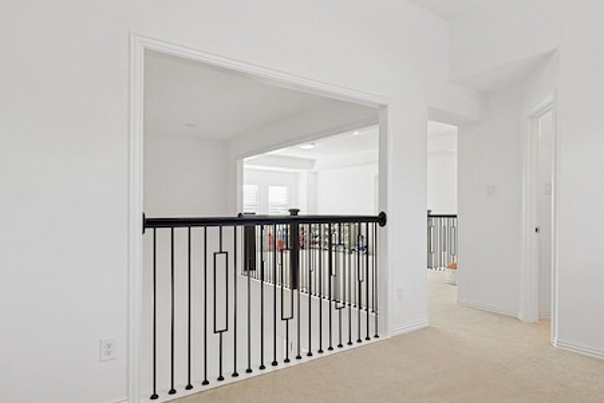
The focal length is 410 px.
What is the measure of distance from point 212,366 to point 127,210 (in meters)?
3.56

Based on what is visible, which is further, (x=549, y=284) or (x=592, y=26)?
(x=549, y=284)

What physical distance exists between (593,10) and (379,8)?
1.61 metres

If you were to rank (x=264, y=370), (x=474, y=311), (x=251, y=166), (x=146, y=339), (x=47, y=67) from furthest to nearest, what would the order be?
(x=251, y=166)
(x=146, y=339)
(x=474, y=311)
(x=264, y=370)
(x=47, y=67)

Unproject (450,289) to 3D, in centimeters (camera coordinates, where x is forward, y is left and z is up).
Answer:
(552, -212, -125)

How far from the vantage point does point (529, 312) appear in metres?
3.70

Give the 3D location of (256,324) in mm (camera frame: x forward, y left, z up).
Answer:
(5642, 602, -1701)

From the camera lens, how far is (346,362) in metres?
2.80

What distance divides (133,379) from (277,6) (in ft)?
8.05

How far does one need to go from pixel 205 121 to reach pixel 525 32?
15.6ft

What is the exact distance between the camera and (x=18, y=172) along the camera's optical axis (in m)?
2.00

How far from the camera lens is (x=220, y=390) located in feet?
7.89

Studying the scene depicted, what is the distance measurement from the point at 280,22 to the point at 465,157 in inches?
106

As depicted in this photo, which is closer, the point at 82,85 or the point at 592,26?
the point at 82,85

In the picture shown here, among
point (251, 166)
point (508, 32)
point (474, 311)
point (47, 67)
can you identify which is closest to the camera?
point (47, 67)

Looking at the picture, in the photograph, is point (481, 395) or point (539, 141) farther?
point (539, 141)

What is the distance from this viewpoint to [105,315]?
217 centimetres

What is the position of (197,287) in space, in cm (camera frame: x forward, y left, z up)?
(655, 160, -135)

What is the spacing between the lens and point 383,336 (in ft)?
10.9

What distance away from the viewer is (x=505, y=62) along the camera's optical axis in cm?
342

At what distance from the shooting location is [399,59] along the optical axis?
3.51 m

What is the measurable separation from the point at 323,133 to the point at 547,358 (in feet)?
11.7

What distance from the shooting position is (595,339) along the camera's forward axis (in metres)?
2.72
